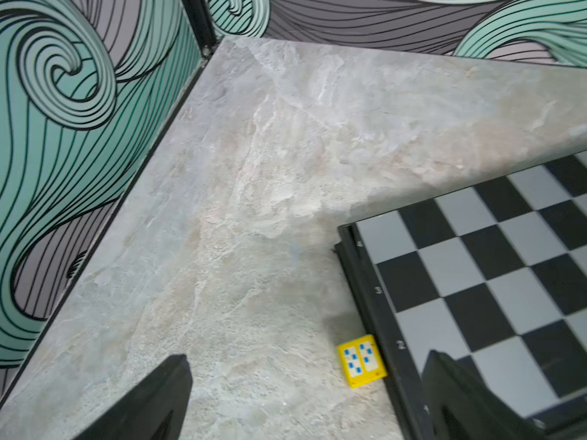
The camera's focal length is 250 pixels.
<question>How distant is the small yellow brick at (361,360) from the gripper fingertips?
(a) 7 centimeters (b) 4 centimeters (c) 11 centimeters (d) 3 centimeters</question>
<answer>c</answer>
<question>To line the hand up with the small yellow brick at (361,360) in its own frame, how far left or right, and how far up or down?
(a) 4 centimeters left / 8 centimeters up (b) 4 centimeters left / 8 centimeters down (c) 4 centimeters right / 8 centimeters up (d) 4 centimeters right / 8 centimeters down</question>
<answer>d</answer>
